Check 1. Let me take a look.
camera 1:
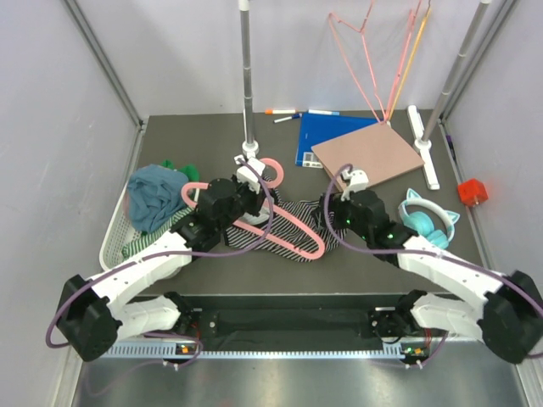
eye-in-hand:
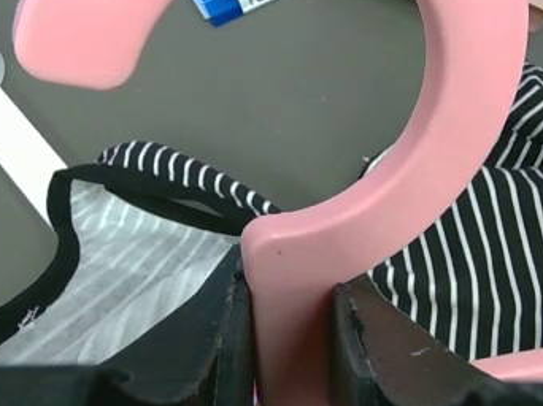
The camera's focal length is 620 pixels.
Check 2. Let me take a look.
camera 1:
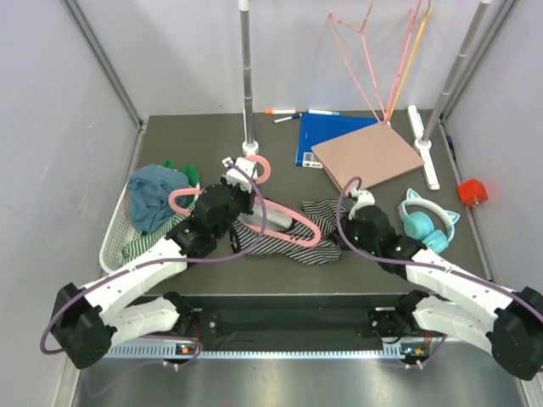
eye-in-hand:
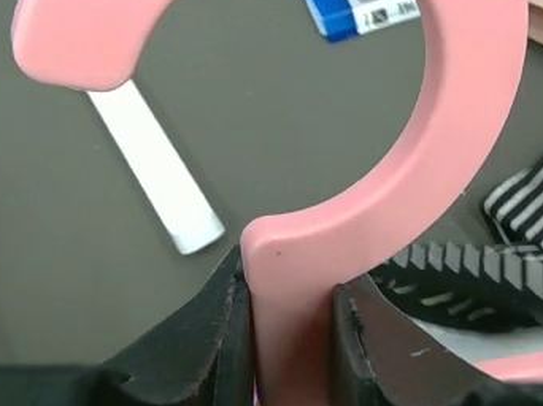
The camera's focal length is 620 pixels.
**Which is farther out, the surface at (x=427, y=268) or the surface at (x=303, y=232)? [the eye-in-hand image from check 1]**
surface at (x=427, y=268)

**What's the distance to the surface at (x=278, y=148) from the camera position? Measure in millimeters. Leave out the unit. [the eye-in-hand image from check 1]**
390

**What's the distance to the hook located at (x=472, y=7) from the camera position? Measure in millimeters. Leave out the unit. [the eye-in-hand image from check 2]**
92

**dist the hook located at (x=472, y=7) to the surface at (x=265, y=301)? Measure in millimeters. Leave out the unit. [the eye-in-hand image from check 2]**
62

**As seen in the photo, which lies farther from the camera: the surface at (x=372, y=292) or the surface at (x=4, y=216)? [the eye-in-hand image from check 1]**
surface at (x=4, y=216)

